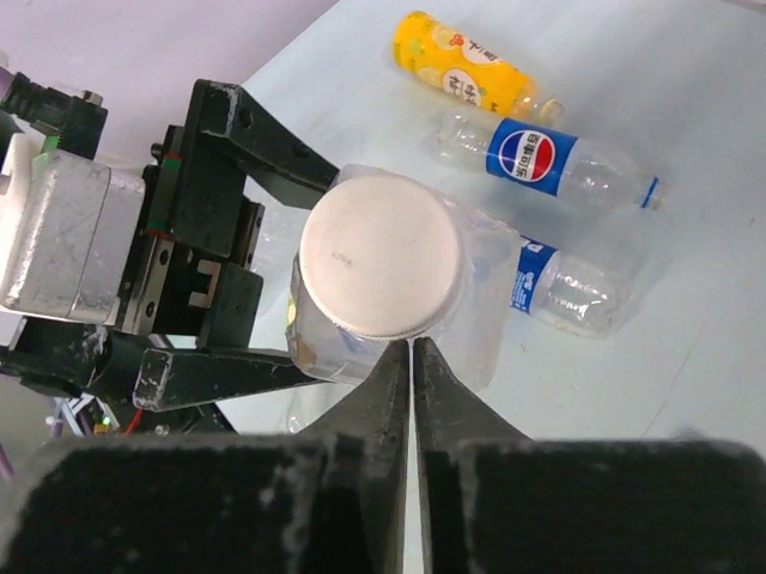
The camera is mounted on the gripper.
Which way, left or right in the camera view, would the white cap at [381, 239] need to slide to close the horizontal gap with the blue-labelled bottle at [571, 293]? right
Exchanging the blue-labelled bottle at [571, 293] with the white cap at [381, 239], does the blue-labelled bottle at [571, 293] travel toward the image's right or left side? left
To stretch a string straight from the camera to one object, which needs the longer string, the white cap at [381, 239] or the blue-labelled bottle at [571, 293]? the blue-labelled bottle
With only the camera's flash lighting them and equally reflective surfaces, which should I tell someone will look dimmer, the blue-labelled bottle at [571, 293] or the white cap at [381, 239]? the blue-labelled bottle
